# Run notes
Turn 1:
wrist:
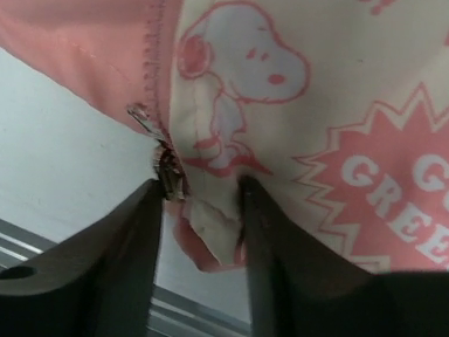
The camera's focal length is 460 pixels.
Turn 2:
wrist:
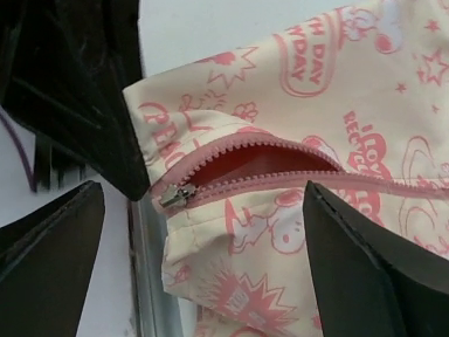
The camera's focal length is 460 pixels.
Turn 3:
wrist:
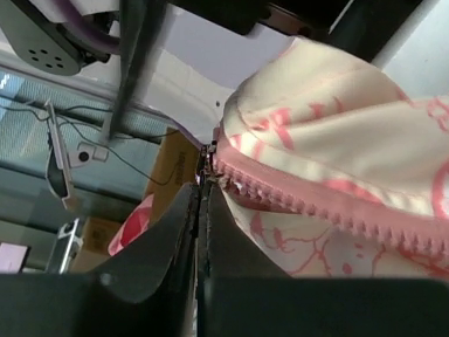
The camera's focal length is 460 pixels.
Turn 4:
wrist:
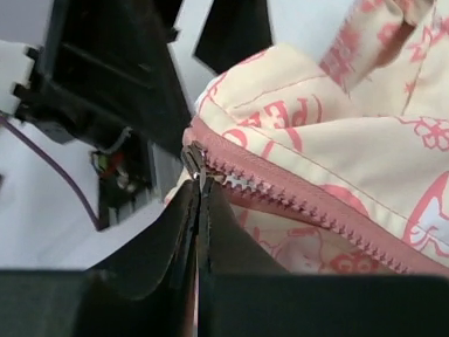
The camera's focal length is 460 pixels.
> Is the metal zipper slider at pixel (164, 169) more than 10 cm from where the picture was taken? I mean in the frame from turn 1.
yes
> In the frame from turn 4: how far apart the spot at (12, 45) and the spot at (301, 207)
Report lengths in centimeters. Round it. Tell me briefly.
Around 43 cm.
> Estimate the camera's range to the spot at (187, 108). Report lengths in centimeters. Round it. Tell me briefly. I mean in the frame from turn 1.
Depth: 12 cm.
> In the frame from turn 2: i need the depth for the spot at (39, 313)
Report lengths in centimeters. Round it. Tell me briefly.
It's 10 cm away.
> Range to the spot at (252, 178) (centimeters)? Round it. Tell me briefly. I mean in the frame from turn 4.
Around 15 cm.
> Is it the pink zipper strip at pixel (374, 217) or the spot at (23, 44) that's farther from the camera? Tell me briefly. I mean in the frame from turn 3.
The spot at (23, 44) lies farther out.
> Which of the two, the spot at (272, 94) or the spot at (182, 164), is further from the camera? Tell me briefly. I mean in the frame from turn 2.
The spot at (272, 94) is further away.
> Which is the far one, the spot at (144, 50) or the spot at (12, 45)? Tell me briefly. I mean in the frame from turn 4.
My answer is the spot at (12, 45).
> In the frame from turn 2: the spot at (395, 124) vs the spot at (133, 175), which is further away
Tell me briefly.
I think the spot at (395, 124).
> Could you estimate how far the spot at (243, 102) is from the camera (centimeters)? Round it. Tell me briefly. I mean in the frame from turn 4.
Around 17 cm.
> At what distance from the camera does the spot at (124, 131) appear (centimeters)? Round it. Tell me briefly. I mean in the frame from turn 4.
Looks like 57 cm.
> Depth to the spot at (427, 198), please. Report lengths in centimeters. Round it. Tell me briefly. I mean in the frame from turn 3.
Depth: 13 cm.
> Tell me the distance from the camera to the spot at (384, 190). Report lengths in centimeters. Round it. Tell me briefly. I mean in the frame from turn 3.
Roughly 13 cm from the viewpoint.
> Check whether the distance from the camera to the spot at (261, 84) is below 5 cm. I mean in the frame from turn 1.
no
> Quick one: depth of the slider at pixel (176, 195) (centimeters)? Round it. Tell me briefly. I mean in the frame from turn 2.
Its depth is about 20 cm.
